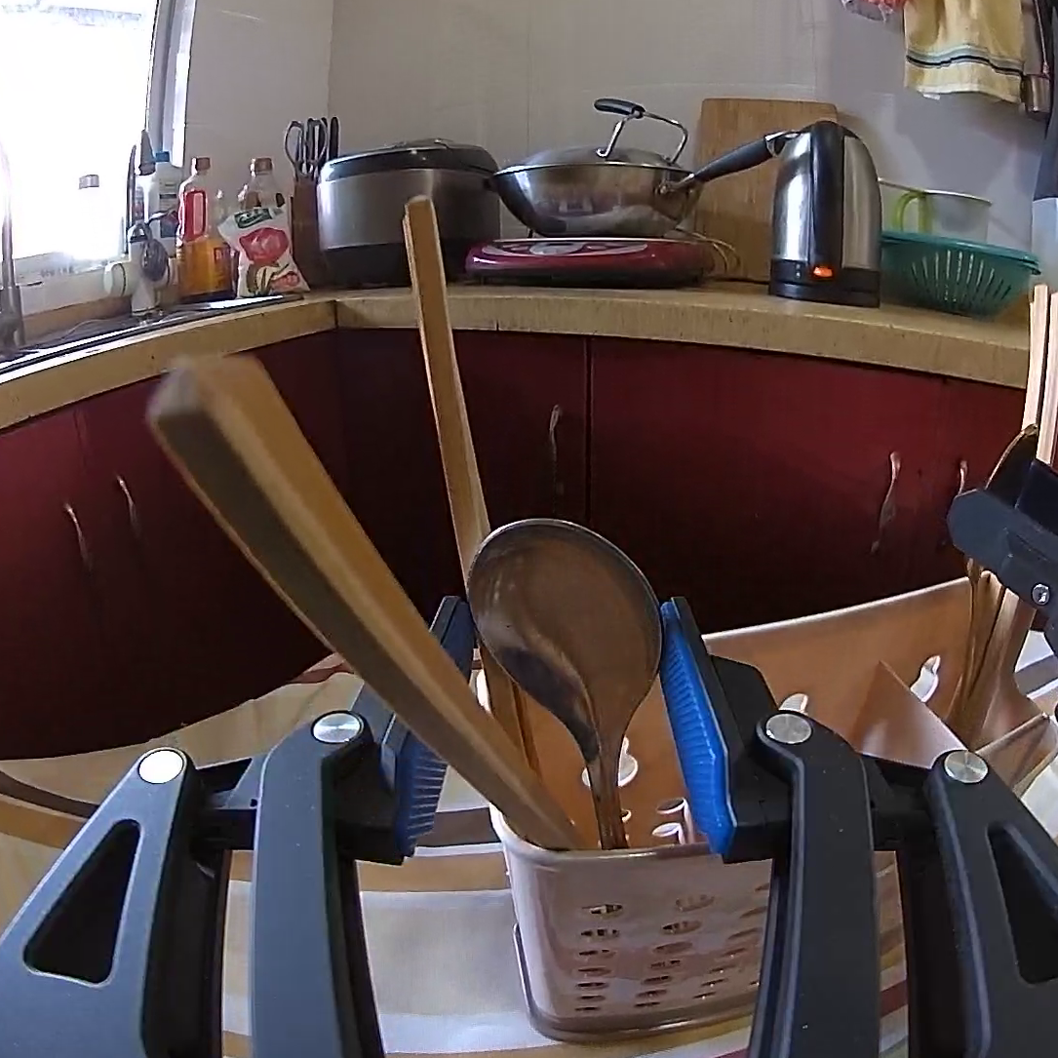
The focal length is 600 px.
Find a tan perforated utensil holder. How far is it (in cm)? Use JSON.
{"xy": [646, 940], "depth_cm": 10.6}
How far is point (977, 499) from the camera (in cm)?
13.2
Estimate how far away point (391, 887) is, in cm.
20.0
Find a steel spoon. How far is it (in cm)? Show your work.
Location: (568, 608)
Edge pixels: (536, 702), (661, 627)
Size in pixels = sqrt((661 - 536)^2 + (702 - 627)^2) = 146 px
Real size: about 2.9 cm
Distance = focal length * real size / size in pixels = 600 * 2.9 / 146 = 11.9 cm
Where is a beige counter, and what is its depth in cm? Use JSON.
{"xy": [665, 316], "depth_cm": 56.1}
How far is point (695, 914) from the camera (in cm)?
10.1
